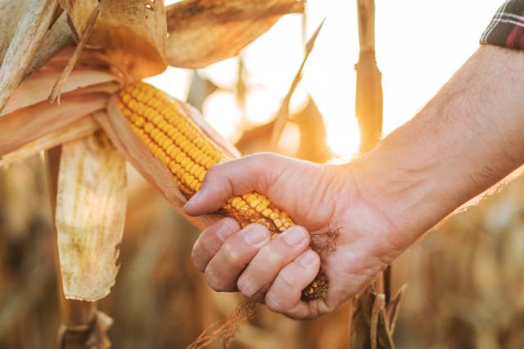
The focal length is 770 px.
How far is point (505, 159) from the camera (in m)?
0.43
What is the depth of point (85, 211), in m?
0.50
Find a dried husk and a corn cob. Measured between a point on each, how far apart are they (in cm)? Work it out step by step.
Dried husk: at (89, 216), depth ≈ 50.3 cm
Corn cob: at (196, 159), depth ≈ 46.9 cm
Difference across the image ≈ 8.1 cm
Depth difference = 50.3 - 46.9 = 3.4 cm
Distance = √(difference across the image² + depth difference²) = √(8.1² + 3.4²) = 8.8 cm
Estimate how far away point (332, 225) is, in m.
0.46
